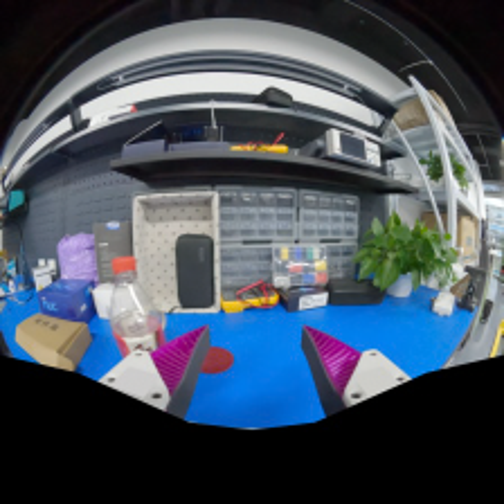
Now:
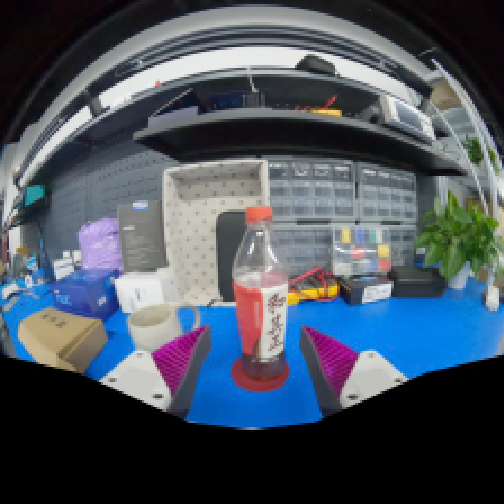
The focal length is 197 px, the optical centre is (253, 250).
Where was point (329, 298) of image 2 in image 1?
[270, 305]
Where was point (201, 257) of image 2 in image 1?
[163, 271]
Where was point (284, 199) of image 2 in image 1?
[232, 223]
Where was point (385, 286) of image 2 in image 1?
[320, 296]
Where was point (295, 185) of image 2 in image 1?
[242, 211]
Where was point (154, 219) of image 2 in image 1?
[124, 238]
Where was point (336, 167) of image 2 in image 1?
[279, 195]
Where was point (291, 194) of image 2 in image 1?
[238, 219]
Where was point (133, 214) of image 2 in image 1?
[108, 233]
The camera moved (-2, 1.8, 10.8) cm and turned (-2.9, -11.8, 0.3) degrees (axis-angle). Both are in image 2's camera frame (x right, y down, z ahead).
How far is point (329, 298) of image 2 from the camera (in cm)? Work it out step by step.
In image 1: (270, 305)
Lens distortion: too large to triangulate
Depth by eye ~ 46.7 cm
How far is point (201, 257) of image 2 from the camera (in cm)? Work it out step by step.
In image 1: (163, 271)
Lens distortion: too large to triangulate
Depth by eye ~ 52.4 cm
